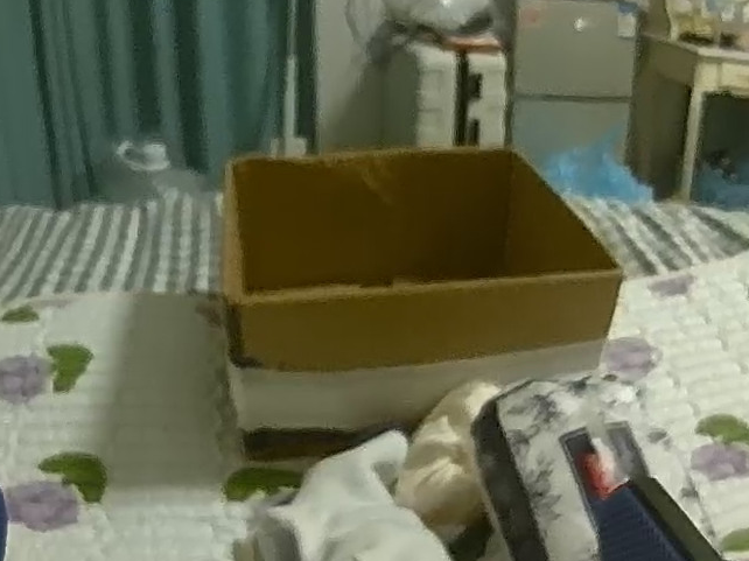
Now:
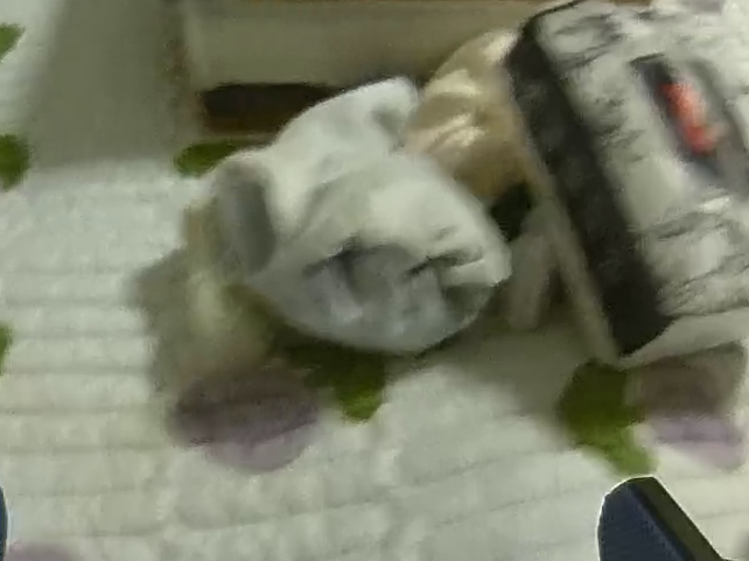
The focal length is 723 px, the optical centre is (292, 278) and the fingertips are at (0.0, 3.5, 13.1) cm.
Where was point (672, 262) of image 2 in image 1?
out of view
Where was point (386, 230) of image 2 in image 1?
out of view
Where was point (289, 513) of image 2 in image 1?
out of view
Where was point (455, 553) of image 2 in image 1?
out of view
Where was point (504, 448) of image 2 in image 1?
out of view
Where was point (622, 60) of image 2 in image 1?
[554, 435]
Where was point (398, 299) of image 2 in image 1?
out of view
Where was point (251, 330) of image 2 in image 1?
out of view
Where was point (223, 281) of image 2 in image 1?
out of view
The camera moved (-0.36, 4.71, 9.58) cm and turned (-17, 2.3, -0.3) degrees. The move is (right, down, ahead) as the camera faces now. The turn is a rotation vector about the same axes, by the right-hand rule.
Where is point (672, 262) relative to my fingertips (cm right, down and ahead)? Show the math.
Match in image 1: out of view, so can't triangulate
Depth ≈ 17.4 cm
Right of the camera ≈ 10.1 cm
Down from the camera ≈ -0.4 cm
Offset = (right, down, depth) - fingertips = (10.1, -0.4, 17.4) - (0.0, 3.5, 13.1) = (10.1, -3.9, 4.3) cm
Between the fingers? no
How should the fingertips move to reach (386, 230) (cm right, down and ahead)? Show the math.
Match in image 1: out of view, so can't triangulate
Depth ≈ 18.7 cm
Right of the camera = (x - centre x) * depth / focal length = (386 - 292) * 18.7 / 723 = 2.4 cm
Down from the camera = (y - centre y) * depth / focal length = (230 - 278) * 18.7 / 723 = -1.2 cm
Offset = (right, down, depth) - fingertips = (2.4, -1.2, 18.7) - (0.0, 3.5, 13.1) = (2.4, -4.7, 5.6) cm
Between the fingers? no
